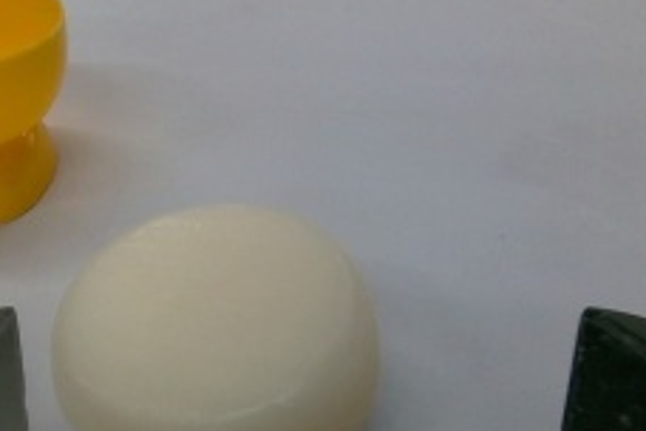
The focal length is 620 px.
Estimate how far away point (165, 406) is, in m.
0.106
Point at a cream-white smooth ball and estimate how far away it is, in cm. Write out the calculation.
Position in the image: (219, 344)
Edges: (55, 362), (378, 362)
Size in pixels = 378 - 55 = 323 px
Physical size ≈ 6.2 cm
Distance = focal length * physical size / size in pixels = 620 * 6.2 / 323 = 11.9 cm
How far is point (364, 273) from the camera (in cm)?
17.0
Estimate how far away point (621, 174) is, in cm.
18.5
